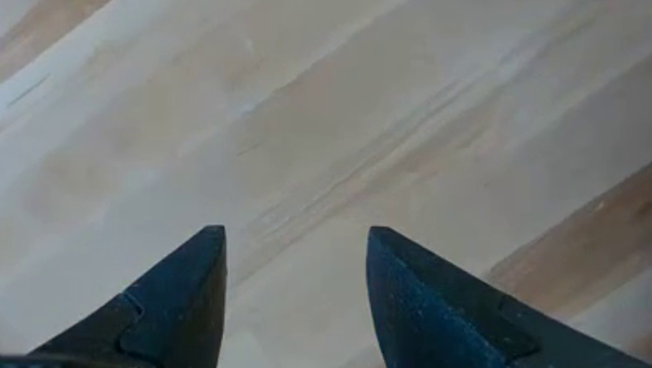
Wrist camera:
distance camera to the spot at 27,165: 268 millimetres
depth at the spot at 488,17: 275 millimetres
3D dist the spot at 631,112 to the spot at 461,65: 86 millimetres
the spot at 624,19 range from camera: 279 millimetres
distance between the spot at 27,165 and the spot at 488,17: 249 millimetres
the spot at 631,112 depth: 284 millimetres
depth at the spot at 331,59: 273 millimetres
